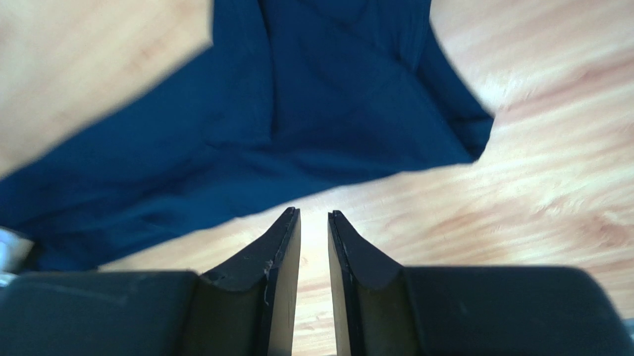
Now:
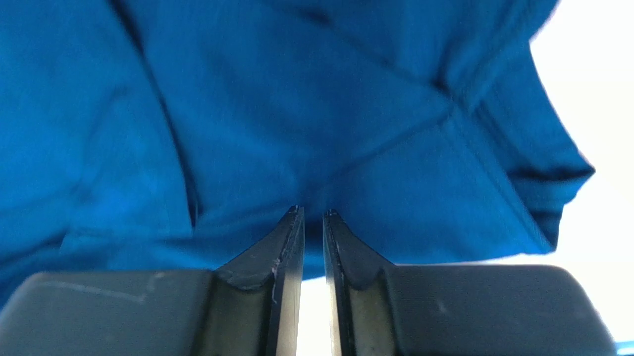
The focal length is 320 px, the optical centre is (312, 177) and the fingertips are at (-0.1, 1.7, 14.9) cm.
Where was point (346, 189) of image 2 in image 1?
[355, 120]
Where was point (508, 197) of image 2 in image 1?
[440, 122]
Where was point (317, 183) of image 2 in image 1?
[340, 117]
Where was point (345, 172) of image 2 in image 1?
[354, 110]
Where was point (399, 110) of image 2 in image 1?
[379, 71]
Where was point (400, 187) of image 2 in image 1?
[384, 118]
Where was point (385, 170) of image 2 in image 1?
[376, 107]
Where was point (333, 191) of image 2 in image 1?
[348, 122]
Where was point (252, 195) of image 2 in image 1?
[303, 123]
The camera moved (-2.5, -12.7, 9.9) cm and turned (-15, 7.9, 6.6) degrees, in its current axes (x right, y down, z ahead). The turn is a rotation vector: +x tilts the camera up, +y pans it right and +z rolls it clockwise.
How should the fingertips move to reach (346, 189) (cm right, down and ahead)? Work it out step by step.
Same point in image 1: (355, 120)
Lens distortion: small
Corrected for the turn = (355, 120) rotated by (15, -7.9, -6.6) degrees = (300, 26)
Disparity in y = 26 − 189 = -163 px
Pixels from centre = 26 − 177 = -151 px
Depth = (focal length × move down − pixels from centre × move ahead) ÷ disparity = (320 × (-12.7) − (-151) × 9.9) ÷ (-163) = (-4064 − (-1494.9)) ÷ (-163) = -2569.1 ÷ (-163) = 15.8 cm
Right of the camera = (x − centre x) × depth ÷ focal length = (346 − 312) × 15.8 ÷ 320 = 1.7 cm
Down from the camera = (y − centre y) × depth ÷ focal length = (189 − 177) × 15.8 ÷ 320 = 0.6 cm
From the fingertips = (right, down, depth) − fingertips = (1.7, 0.6, 15.8) − (-0.1, 1.7, 14.9) = (1.8, -1.1, 0.9) cm
Between the fingers? maybe
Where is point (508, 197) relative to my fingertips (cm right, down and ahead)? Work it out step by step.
Same point in image 1: (440, 122)
Lens distortion: small
Corrected for the turn = (440, 122) rotated by (15, -7.9, -6.6) degrees = (388, 21)
Disparity in y = 21 − 197 = -176 px
Pixels from centre = 21 − 177 = -156 px
Depth = (focal length × move down − pixels from centre × move ahead) ÷ disparity = (320 × (-12.7) − (-156) × 9.9) ÷ (-176) = (-4064 − (-1544.4)) ÷ (-176) = -2519.6 ÷ (-176) = 14.3 cm
Right of the camera = (x − centre x) × depth ÷ focal length = (508 − 312) × 14.3 ÷ 320 = 8.8 cm
Down from the camera = (y − centre y) × depth ÷ focal length = (197 − 177) × 14.3 ÷ 320 = 0.9 cm
From the fingertips = (right, down, depth) − fingertips = (8.8, 0.9, 14.3) − (-0.1, 1.7, 14.9) = (8.9, -0.8, -0.6) cm
Between the fingers? no
